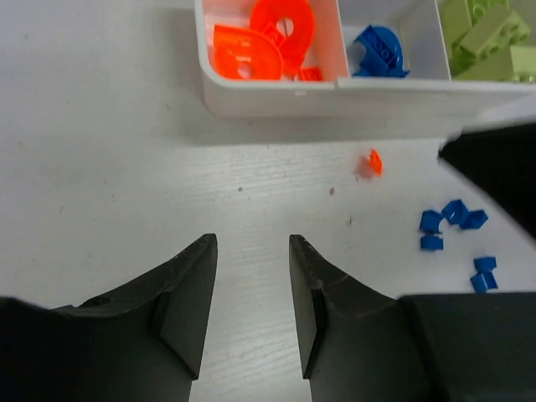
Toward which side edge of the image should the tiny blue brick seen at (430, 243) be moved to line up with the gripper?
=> left
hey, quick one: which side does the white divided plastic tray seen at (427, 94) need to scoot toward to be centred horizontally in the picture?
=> left
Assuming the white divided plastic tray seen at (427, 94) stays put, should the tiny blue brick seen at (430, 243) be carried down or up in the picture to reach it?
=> up
